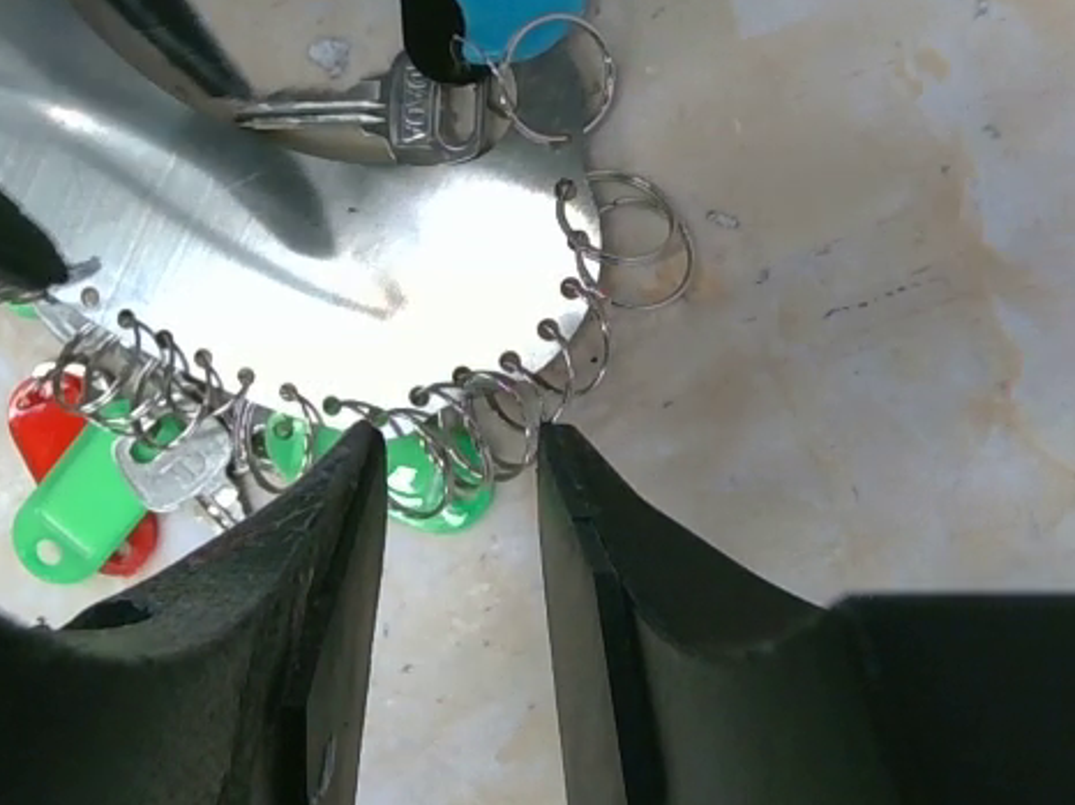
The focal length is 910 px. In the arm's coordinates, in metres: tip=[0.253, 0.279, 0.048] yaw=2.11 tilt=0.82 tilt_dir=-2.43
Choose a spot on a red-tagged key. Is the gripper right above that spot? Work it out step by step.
Red-tagged key: pixel (40, 423)
Going straight down, the gripper lands at: (498, 402)
Offset right in the picture: about -0.104 m
Offset up in the picture: about -0.008 m
Picture right, in the arm's axes = (cos(yaw), sin(yaw)) = (cos(2.11), sin(2.11)) = (-0.513, 0.858)
Picture up, in the arm's axes = (-sin(yaw), cos(yaw)) = (-0.858, -0.513)
Move = offset right * picture right + offset up * picture up = -0.104 * (-0.513, 0.858) + (-0.008) * (-0.858, -0.513) = (0.060, -0.085) m
Target = tip + move = (0.253, 0.279) + (0.060, -0.085) = (0.313, 0.194) m
Length of the move = sqrt(0.060^2 + (-0.085)^2) = 0.104 m
Lined up (within 0.02 m)? 0.104 >= 0.02, so no
